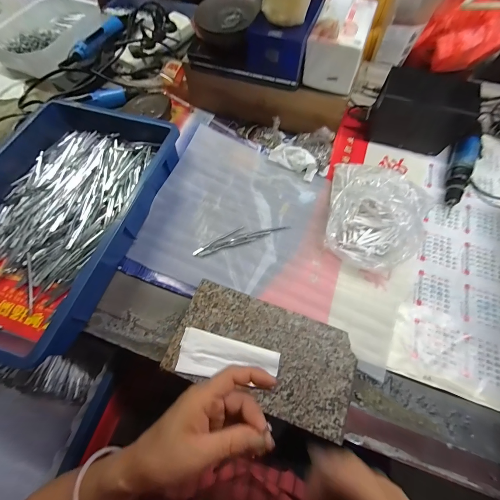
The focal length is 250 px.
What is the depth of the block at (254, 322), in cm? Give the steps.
Opposite edges: (180, 320), (351, 394)
True size across the view ≈ 26.3 cm
Apparent size = √((351 − 180)² + (394 − 320)²) = 186 px
Depth = focal length × true size / apparent size = 250 × 26.3 / 186 = 35.3 cm
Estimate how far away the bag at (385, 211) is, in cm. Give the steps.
Opposite edges: (378, 166), (378, 272)
True size across the view ≈ 17.9 cm
Apparent size = 272 − 166 = 106 px
Depth = focal length × true size / apparent size = 250 × 17.9 / 106 = 42.2 cm
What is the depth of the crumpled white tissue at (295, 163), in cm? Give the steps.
Opposite edges: (270, 150), (314, 176)
True size across the view ≈ 10.0 cm
Apparent size = √((314 − 270)² + (176 − 150)²) = 51 px
Depth = focal length × true size / apparent size = 250 × 10.0 / 51 = 49.0 cm
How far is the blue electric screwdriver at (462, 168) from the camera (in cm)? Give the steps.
Opposite edges: (479, 134), (449, 210)
True size across the view ≈ 15.5 cm
Apparent size = √((479 − 449)² + (210 − 134)²) = 82 px
Depth = focal length × true size / apparent size = 250 × 15.5 / 82 = 47.3 cm
